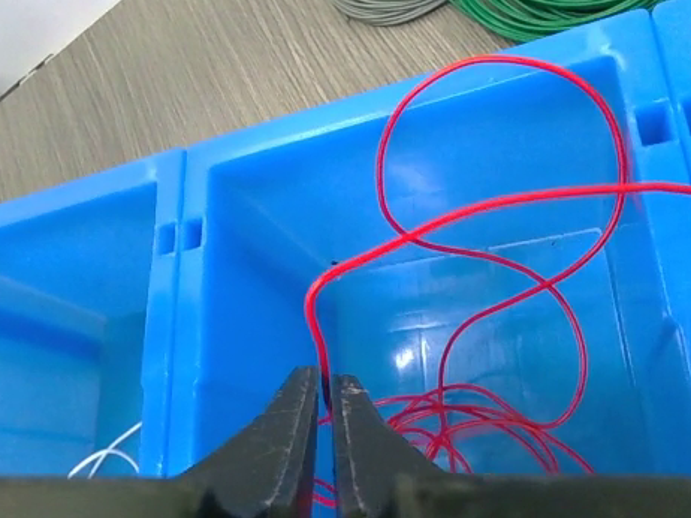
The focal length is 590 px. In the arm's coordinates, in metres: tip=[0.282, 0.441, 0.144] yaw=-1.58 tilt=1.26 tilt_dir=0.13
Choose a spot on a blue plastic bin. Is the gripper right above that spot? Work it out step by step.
Blue plastic bin: at (20, 346)
Going straight down, the gripper lands at: (321, 387)
Gap right in the image ≈ -0.195 m
Gap up in the image ≈ 0.052 m
Image right, in the arm's axes = (cos(yaw), sin(yaw)) = (cos(-1.58), sin(-1.58)) = (-0.009, -1.000)
Image up, in the arm's axes = (-sin(yaw), cos(yaw)) = (1.000, -0.009)
Move = gap right × image right + gap up × image up = -0.195 × (-0.009, -1.000) + 0.052 × (1.000, -0.009) = (0.054, 0.195) m
New position = tip + move = (0.282, 0.441) + (0.054, 0.195) = (0.336, 0.636) m
Distance to move = √(0.054² + 0.195²) = 0.202 m
Lined up (within 0.02 m)? 0.202 ≥ 0.02, so no
